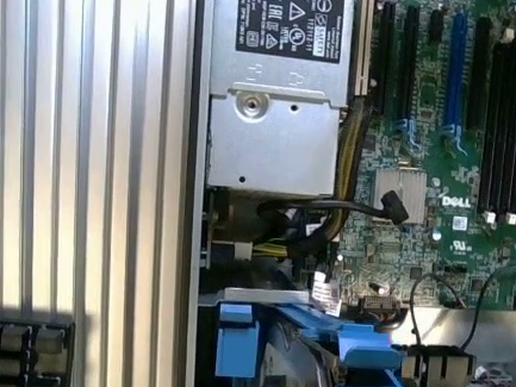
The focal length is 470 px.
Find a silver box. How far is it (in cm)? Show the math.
Pixel: (275, 105)
Endpoints: (211, 77), (347, 84)
Size in pixels = sqrt((347 - 211)^2 + (84 - 77)^2) = 136 px
True size ≈ 6.6 cm
Depth = focal length * true size / size in pixels = 470 * 6.6 / 136 = 22.8 cm
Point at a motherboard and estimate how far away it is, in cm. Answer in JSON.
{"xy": [504, 144], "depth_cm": 40.6}
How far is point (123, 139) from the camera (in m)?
0.38
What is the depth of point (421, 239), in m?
0.41
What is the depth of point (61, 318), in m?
0.39
